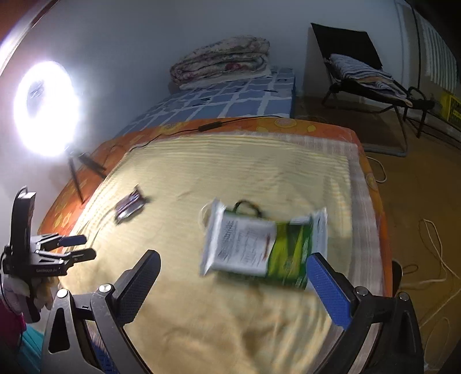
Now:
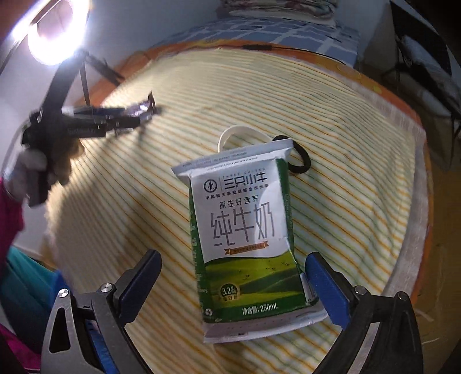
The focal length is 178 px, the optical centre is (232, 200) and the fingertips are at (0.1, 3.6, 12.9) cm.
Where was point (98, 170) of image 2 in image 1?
[111, 250]
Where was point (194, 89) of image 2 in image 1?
[172, 178]
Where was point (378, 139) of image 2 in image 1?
[312, 175]
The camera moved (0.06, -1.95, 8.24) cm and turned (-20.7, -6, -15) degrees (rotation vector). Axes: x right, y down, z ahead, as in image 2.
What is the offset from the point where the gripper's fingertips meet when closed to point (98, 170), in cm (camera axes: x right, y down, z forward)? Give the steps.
In image 1: (111, 250)
Lens distortion: large, but it mostly cancels out here
With the camera's turn undone = (111, 250) rotated by (20.7, 6, 15) degrees = (137, 156)
Parallax in x = 137 - 98 = 39 px
Pixels from centre = 137 - 232 = -95 px
Depth = (focal length · move right - pixels from centre · move ahead) / parallax = (178 · 0.06 - (-95) · 8.24) / 39 = (10.68 - (-782.8)) / 39 = 793.48 / 39 = 20.3 cm
Right of the camera ≈ -19.6 cm
Down from the camera ≈ -4.4 cm
Offset = (right, down, depth) - fingertips = (-19.6, -4.4, 20.3) - (0.1, 3.6, 12.9) = (-19.7, -8.0, 7.4) cm
Between the fingers? no
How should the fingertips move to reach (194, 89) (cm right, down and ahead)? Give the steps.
In image 1: (172, 178)
Lens distortion: too large to triangulate
Depth by eye ≈ 22.7 cm
Right of the camera ≈ -5.6 cm
Down from the camera ≈ -16.7 cm
Offset = (right, down, depth) - fingertips = (-5.6, -16.7, 22.7) - (0.1, 3.6, 12.9) = (-5.7, -20.3, 9.8) cm
Between the fingers? no
